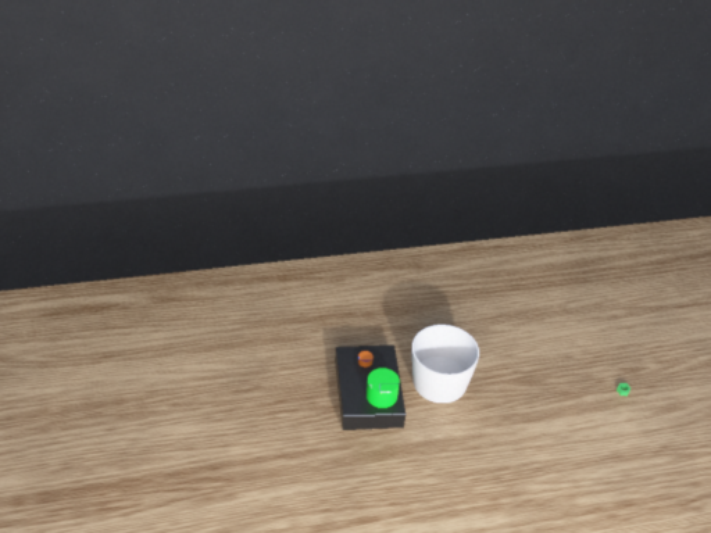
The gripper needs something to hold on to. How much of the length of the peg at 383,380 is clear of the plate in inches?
1.0 inches.
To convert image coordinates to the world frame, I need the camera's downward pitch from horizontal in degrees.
44 degrees.
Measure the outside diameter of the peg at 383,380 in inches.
1.3 inches.
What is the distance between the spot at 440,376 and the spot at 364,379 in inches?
3.3 inches.
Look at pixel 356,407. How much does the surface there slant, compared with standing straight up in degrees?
90 degrees.
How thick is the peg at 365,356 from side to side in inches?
0.6 inches.
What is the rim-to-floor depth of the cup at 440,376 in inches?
1.8 inches.
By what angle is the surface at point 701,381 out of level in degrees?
0 degrees.
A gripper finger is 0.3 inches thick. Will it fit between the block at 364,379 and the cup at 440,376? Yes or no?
Yes.
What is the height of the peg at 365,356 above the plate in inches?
0.3 inches.
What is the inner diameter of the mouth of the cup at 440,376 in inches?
2.7 inches.
